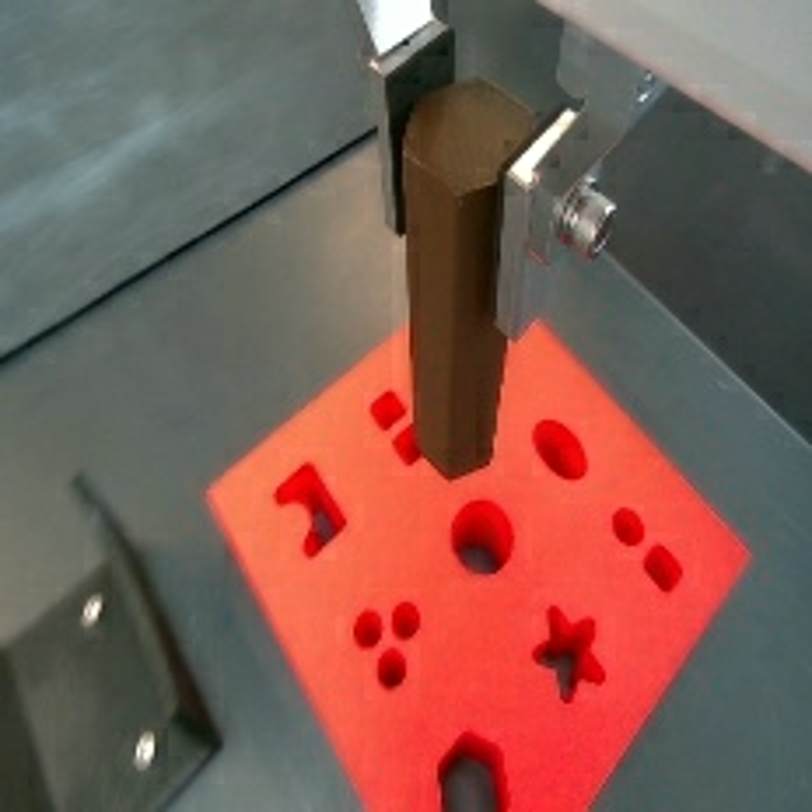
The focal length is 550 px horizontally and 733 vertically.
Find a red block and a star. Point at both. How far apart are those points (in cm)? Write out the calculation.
Red block: pixel (428, 621), depth ~ 29.1 cm
Star: pixel (568, 652), depth ~ 31.4 cm
Offset in the image plane ~ 8.3 cm
Depth offset = 31.4 - 29.1 = 2.3 cm
Straight-line distance = sqrt(offset in the image plane**2 + depth offset**2) = sqrt(8.3**2 + 2.3**2) = 8.6 cm
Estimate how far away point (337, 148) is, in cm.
54.1
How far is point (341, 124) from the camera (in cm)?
54.3
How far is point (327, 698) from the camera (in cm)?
27.2
